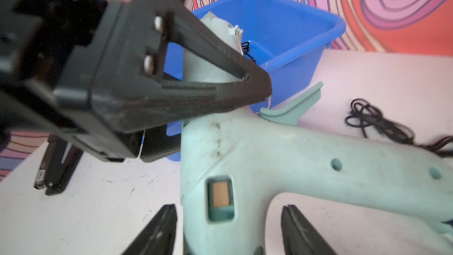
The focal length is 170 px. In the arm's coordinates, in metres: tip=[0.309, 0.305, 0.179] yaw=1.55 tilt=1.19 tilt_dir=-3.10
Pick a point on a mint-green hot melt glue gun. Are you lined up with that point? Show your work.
Mint-green hot melt glue gun: at (260, 151)
Going straight down, the gripper lands at: (233, 215)
Error right in the picture ≈ 0.019 m
Error up in the picture ≈ 0.017 m
Picture right, in the arm's axes = (cos(yaw), sin(yaw)) = (cos(1.55), sin(1.55)) = (0.021, 1.000)
Picture up, in the arm's axes = (-sin(yaw), cos(yaw)) = (-1.000, 0.021)
Move = error right × picture right + error up × picture up = 0.019 × (0.021, 1.000) + 0.017 × (-1.000, 0.021) = (-0.017, 0.019) m
Target = tip + move = (0.309, 0.305) + (-0.017, 0.019) = (0.292, 0.324) m
Distance to move = √((-0.017)² + 0.019²) = 0.025 m
Lined up (within 0.02 m)? 0.025 ≥ 0.02, so no
